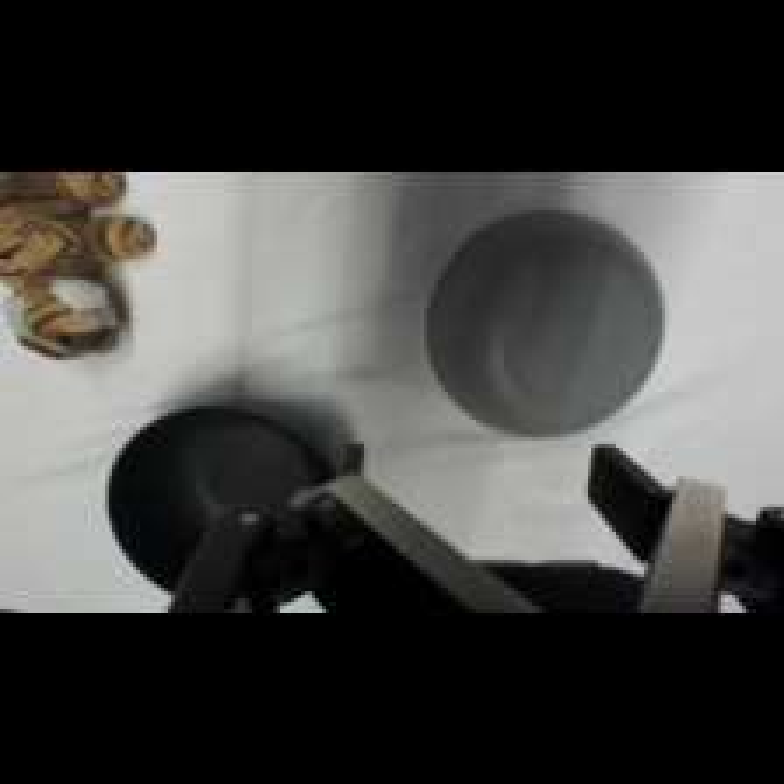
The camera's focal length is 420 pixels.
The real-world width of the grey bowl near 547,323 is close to 154mm.
